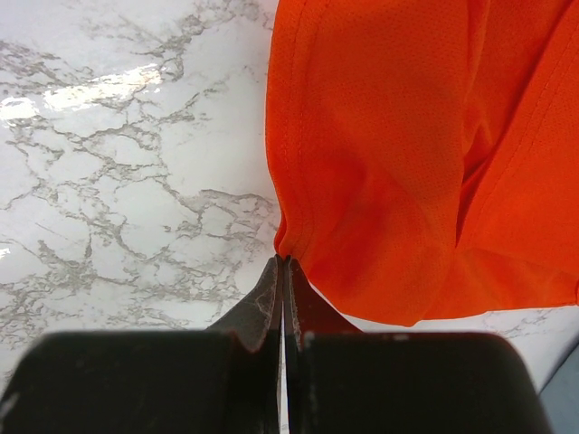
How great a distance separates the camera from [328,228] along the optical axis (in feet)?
0.55

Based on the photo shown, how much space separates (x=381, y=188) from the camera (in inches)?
6.31

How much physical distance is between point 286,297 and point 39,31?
117 millimetres

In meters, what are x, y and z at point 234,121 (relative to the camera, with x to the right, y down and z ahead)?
(-0.021, -0.039, 0.142)

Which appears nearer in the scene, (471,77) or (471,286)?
(471,77)

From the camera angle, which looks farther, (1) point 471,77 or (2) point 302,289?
(1) point 471,77

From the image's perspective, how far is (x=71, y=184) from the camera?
14.5cm

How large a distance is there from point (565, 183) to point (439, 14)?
0.12 m

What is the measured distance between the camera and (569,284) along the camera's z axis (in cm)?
22.7

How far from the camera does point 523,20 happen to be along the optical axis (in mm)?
135

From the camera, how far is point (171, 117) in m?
0.14

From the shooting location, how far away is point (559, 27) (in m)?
0.14

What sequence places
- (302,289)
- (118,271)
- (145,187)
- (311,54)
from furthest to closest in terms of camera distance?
(118,271)
(145,187)
(311,54)
(302,289)

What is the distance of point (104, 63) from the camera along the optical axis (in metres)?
0.12

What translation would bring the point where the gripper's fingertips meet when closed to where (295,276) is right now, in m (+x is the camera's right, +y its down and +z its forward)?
(0.004, -0.001, -0.028)

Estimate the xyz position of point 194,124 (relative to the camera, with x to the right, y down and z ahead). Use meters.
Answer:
(-0.037, -0.037, 0.140)

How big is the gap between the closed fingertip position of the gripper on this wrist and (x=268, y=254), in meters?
0.04

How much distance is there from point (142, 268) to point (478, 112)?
6.75 inches

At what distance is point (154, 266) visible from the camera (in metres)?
0.18

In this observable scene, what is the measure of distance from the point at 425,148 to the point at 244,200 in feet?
0.27

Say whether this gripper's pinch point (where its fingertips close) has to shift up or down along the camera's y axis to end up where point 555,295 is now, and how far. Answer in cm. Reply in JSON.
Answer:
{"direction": "down", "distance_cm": 3.0}

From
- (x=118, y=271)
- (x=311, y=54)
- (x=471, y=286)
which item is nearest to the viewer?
(x=311, y=54)

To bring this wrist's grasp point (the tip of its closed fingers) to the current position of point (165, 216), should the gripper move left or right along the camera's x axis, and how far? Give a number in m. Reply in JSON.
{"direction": "left", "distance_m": 0.054}

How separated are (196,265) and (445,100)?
13.6cm

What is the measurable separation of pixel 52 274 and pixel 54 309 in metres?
0.03

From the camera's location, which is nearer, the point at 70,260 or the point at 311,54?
the point at 311,54

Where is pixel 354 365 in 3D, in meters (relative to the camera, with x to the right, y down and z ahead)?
(0.006, 0.013, 0.032)
